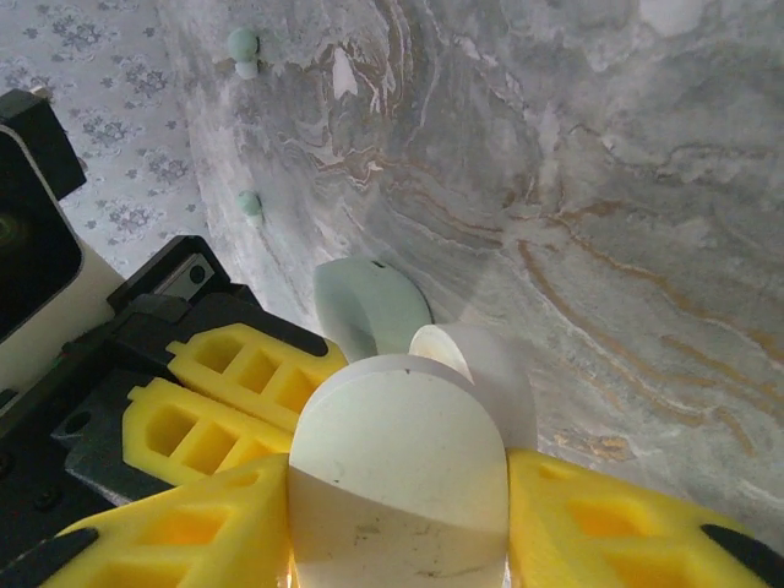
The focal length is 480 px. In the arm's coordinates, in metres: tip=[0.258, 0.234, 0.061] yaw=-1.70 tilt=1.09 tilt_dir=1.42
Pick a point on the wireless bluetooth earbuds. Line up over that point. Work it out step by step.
Wireless bluetooth earbuds: pixel (246, 47)
Where the gripper would land: (399, 475)
Error right in the image ≈ -0.226 m
Error up in the image ≈ 0.089 m
Image right, in the arm's axes = (cos(yaw), sin(yaw)) = (cos(-1.70), sin(-1.70)) = (-0.129, -0.992)
Image up, in the arm's axes = (-sin(yaw), cos(yaw)) = (0.992, -0.129)
Move = error right · image right + error up · image up = -0.226 · (-0.129, -0.992) + 0.089 · (0.992, -0.129) = (0.117, 0.213) m
Goal = tip + move = (0.258, 0.234) + (0.117, 0.213) = (0.375, 0.447) m
Distance to move = √(0.117² + 0.213²) = 0.243 m
Lined up already (within 0.02 m)? 0.243 ≥ 0.02, so no
